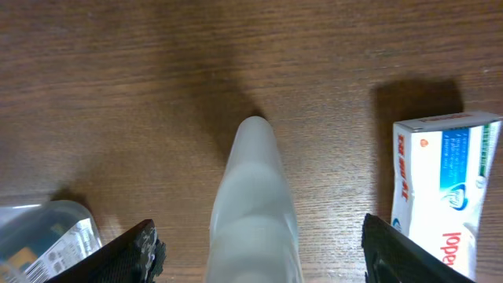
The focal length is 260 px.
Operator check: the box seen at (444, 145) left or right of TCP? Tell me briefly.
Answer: Right!
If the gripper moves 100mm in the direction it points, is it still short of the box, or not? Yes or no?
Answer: No
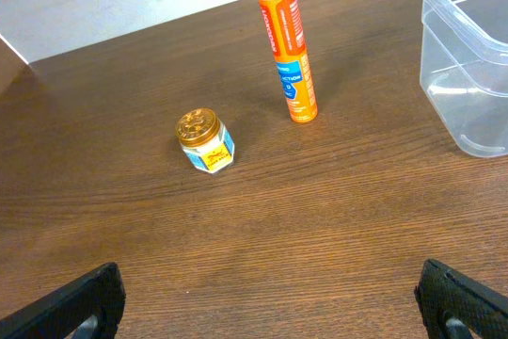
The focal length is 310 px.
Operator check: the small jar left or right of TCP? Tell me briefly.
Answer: Left!
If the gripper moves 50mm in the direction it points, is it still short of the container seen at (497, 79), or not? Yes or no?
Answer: Yes
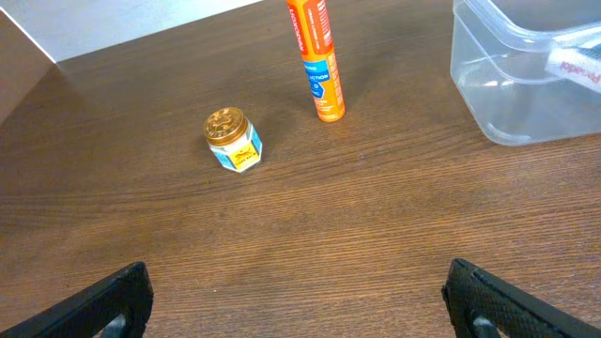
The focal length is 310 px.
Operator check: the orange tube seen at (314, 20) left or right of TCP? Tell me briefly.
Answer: Right!
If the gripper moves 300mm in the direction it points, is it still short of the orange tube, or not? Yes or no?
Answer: No
